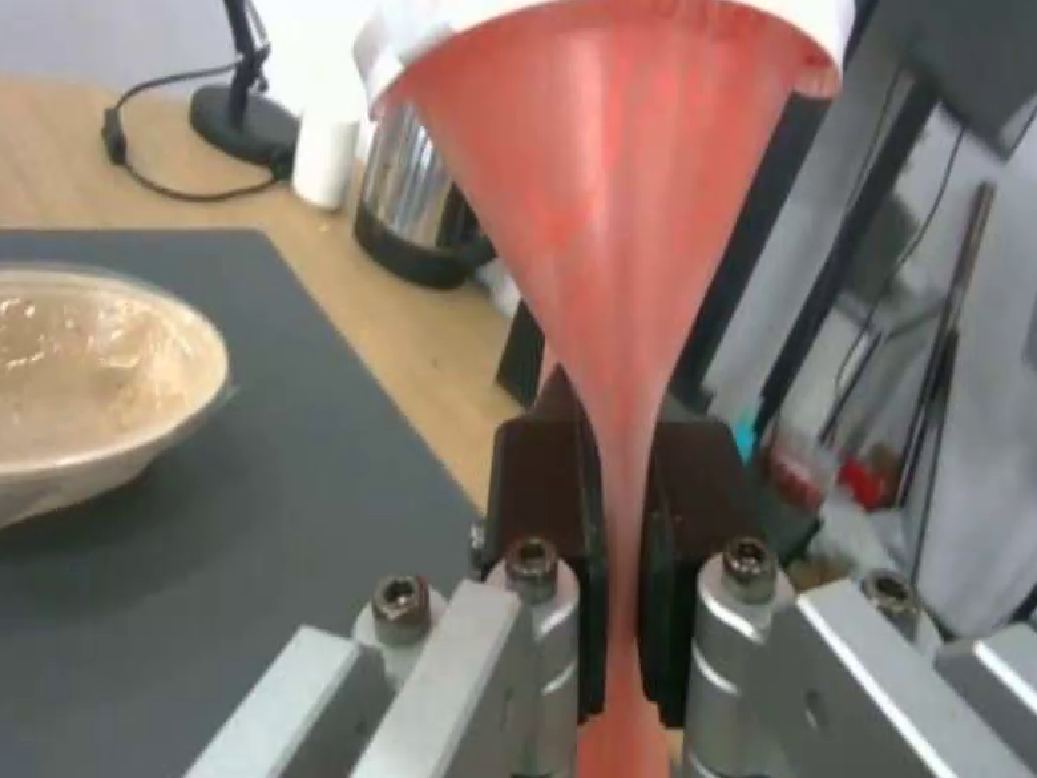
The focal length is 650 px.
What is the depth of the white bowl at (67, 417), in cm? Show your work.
True size ≈ 14.4 cm
Endpoints: (67, 267), (67, 504)
Apparent size = 504 - 267 = 237 px
Distance = focal length * true size / apparent size = 650 * 14.4 / 237 = 39.5 cm
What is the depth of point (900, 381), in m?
2.48
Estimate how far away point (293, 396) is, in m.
0.57
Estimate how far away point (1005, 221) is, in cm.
229.0
